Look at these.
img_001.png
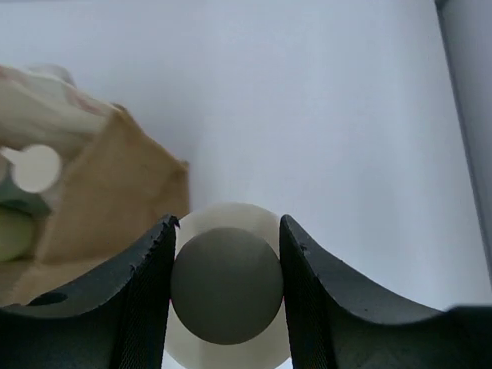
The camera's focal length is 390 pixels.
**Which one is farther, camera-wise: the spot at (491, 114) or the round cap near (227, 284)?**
The spot at (491, 114)

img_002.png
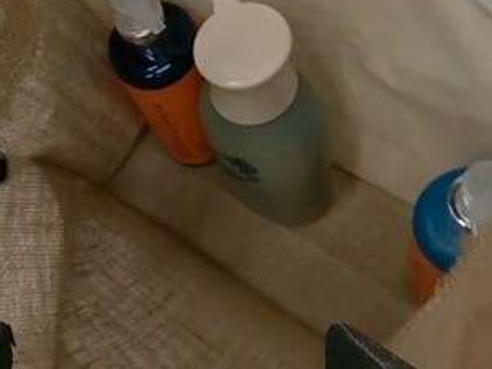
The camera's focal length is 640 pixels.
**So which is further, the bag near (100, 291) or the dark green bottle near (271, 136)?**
The bag

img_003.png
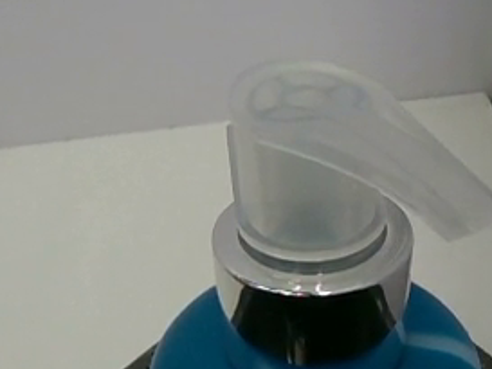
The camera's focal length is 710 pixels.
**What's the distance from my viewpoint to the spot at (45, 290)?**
325mm

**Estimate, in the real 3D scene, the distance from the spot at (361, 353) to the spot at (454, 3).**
310mm

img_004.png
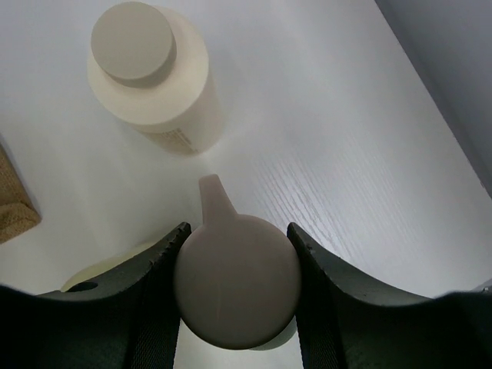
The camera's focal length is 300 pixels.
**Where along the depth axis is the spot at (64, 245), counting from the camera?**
286mm

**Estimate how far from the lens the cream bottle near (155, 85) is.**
154mm

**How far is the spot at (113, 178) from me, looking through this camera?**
291mm

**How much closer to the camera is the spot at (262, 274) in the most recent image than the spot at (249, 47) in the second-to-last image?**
284mm

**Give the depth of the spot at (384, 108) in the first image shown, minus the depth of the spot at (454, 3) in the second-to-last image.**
214mm

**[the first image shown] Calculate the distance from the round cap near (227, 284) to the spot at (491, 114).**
571mm

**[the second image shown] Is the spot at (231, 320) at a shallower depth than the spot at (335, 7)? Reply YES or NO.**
NO

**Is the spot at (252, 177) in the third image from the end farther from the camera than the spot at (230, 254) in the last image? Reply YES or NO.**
YES

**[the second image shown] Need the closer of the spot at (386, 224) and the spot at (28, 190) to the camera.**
The spot at (28, 190)

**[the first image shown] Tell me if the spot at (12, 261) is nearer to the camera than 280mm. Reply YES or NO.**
NO

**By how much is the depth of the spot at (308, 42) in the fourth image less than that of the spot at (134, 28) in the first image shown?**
312mm

